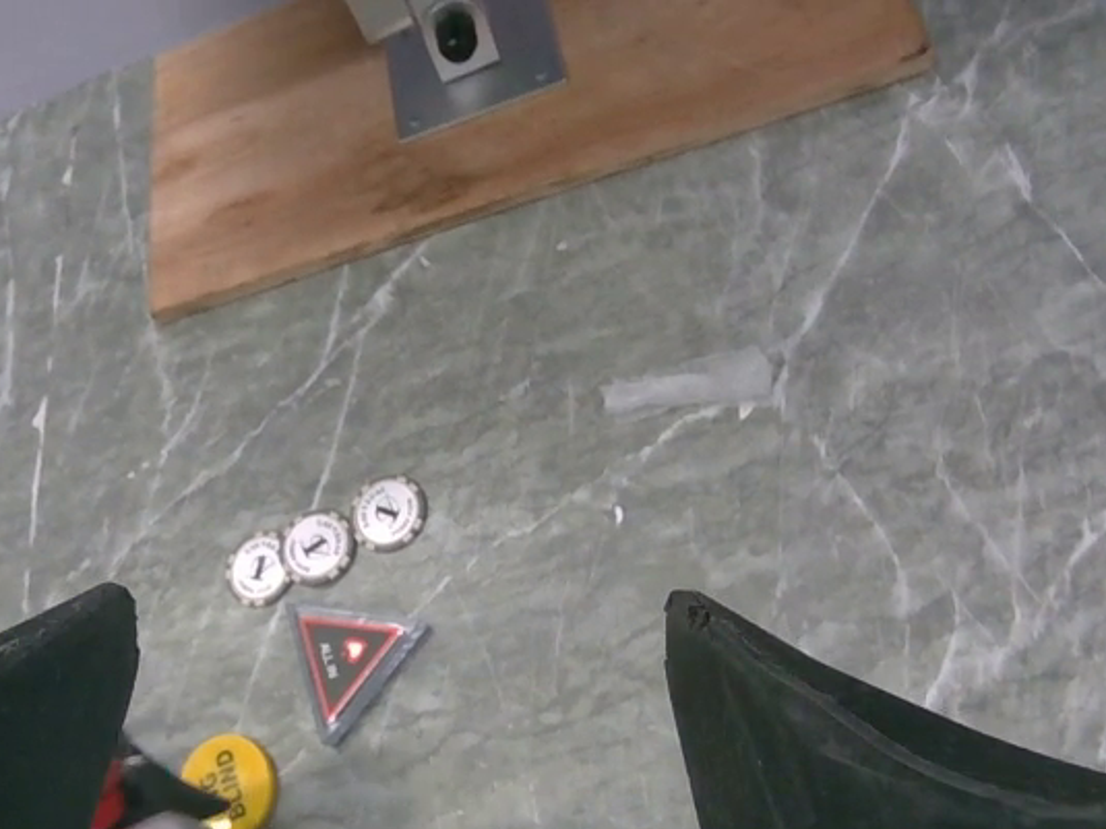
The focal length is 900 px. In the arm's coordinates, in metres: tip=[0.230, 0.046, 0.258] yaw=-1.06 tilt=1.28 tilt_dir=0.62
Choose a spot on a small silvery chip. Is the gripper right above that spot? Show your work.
Small silvery chip: pixel (391, 497)
Going straight down, the gripper lands at: (638, 757)
Error right in the image ≈ -0.110 m
Error up in the image ≈ 0.129 m
Image right, in the arm's axes = (cos(yaw), sin(yaw)) = (cos(-1.06), sin(-1.06)) = (0.489, -0.872)
Image up, in the arm's axes = (-sin(yaw), cos(yaw)) = (0.872, 0.489)
Move = error right × image right + error up × image up = -0.110 × (0.489, -0.872) + 0.129 × (0.872, 0.489) = (0.059, 0.159) m
Target = tip + move = (0.230, 0.046) + (0.059, 0.159) = (0.289, 0.205) m
Distance to move = √(0.059² + 0.159²) = 0.170 m
Lined up (within 0.02 m)? 0.170 ≥ 0.02, so no
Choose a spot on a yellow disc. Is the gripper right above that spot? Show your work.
Yellow disc: pixel (228, 765)
Going straight down, the gripper lands at: (638, 757)
Error right in the image ≈ -0.190 m
Error up in the image ≈ 0.002 m
Image right, in the arm's axes = (cos(yaw), sin(yaw)) = (cos(-1.06), sin(-1.06)) = (0.489, -0.872)
Image up, in the arm's axes = (-sin(yaw), cos(yaw)) = (0.872, 0.489)
Move = error right × image right + error up × image up = -0.190 × (0.489, -0.872) + 0.002 × (0.872, 0.489) = (-0.091, 0.167) m
Target = tip + move = (0.230, 0.046) + (-0.091, 0.167) = (0.139, 0.213) m
Distance to move = √((-0.091)² + 0.167²) = 0.190 m
Lined up (within 0.02 m)? 0.190 ≥ 0.02, so no
